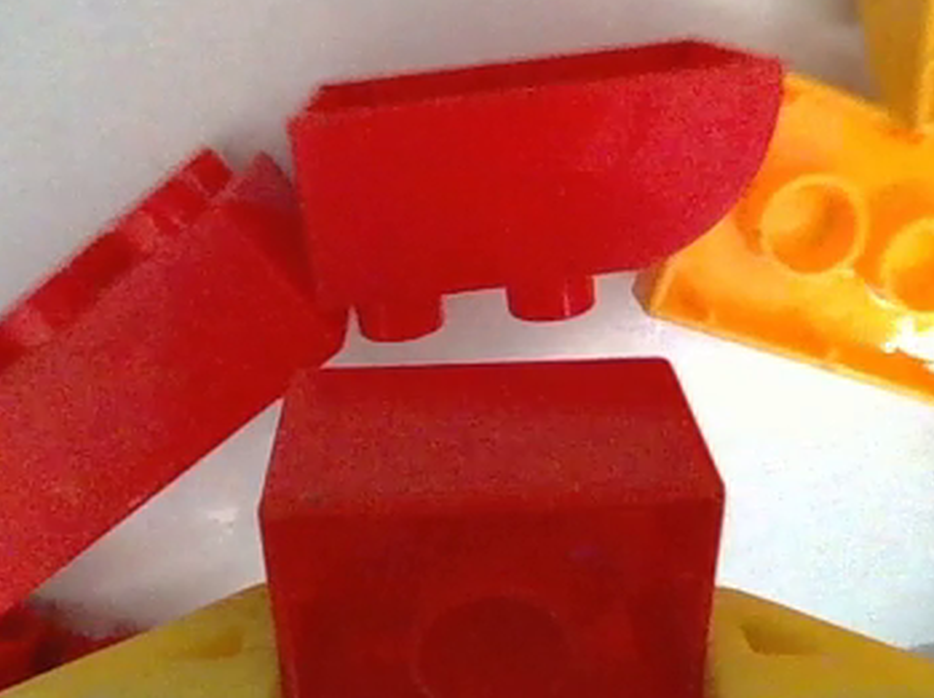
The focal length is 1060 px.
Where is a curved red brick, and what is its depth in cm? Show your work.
Pixel: (536, 177)
Edges: (306, 219), (757, 163)
Size in pixels = √((757 − 306)² + (219 − 163)²) = 454 px
Actual size ≈ 4.4 cm
Depth = focal length × actual size / size in pixels = 1060 × 4.4 / 454 = 10.3 cm
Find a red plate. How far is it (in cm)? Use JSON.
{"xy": [52, 418], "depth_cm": 10.5}
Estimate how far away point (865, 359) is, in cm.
13.0
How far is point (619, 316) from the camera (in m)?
0.138
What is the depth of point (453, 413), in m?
0.080
